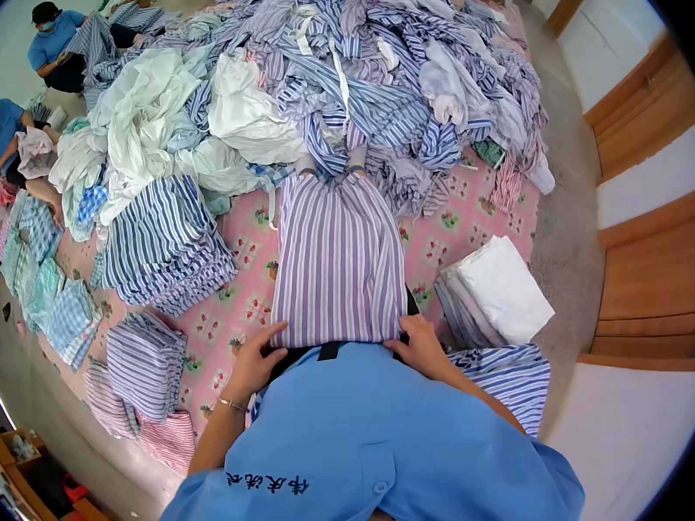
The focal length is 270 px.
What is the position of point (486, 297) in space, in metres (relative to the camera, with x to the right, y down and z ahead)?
(0.392, 0.103, 0.672)

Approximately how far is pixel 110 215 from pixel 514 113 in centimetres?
165.1

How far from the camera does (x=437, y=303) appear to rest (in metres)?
0.890

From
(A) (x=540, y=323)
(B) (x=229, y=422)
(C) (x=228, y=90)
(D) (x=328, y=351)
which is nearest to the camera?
(B) (x=229, y=422)

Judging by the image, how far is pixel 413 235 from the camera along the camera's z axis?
2.994 ft

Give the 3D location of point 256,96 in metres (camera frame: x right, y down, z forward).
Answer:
(-0.290, -0.540, 0.716)

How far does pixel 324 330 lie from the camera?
0.457m

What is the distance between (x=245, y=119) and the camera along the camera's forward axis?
73.2 centimetres

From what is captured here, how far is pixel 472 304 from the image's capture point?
2.316 feet

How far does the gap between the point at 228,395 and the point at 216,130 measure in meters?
0.813

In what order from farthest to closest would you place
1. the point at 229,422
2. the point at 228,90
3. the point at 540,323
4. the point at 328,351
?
1. the point at 228,90
2. the point at 540,323
3. the point at 328,351
4. the point at 229,422

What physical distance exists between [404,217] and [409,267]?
17.5 centimetres

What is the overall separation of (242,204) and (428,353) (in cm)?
77.8

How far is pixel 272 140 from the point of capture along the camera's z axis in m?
0.764

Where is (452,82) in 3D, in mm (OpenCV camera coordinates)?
(304, -487, 579)

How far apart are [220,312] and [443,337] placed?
0.784 m

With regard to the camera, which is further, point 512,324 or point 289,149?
point 289,149

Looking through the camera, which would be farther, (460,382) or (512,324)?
(512,324)

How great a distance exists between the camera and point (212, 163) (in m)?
0.774

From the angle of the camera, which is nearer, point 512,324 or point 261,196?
point 512,324

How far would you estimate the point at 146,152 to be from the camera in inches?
26.38

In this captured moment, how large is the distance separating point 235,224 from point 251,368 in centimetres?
62.6

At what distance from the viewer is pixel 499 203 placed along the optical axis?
0.968m
